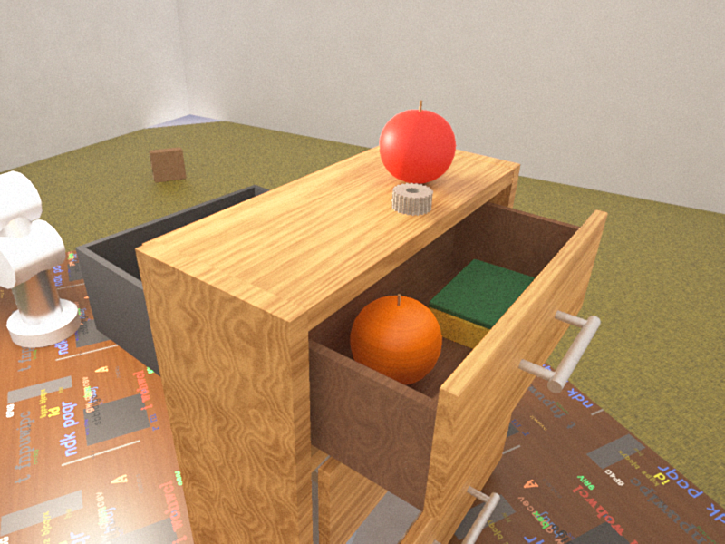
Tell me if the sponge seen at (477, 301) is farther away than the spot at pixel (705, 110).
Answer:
Nope.
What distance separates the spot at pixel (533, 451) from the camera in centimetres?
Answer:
79.7
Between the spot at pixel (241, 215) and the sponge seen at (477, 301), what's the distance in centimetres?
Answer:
24.0
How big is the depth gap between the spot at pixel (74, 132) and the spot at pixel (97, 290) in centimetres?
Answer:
349.9
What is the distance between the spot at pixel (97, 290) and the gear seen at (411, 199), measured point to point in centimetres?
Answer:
68.8
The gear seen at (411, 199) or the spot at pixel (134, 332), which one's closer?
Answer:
gear seen at (411, 199)
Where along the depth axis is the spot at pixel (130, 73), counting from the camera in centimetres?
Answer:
476.8
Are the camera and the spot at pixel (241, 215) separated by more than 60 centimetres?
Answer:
Nope.
